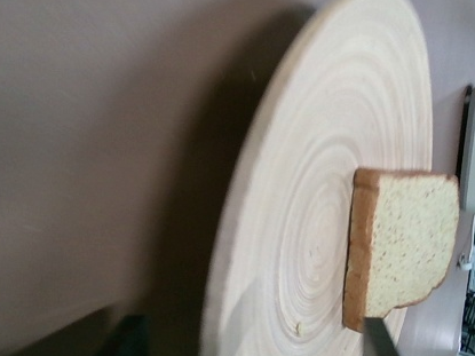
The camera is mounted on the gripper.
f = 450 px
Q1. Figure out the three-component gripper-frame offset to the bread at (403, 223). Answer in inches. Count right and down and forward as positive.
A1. [3.9, -0.1, 6.6]

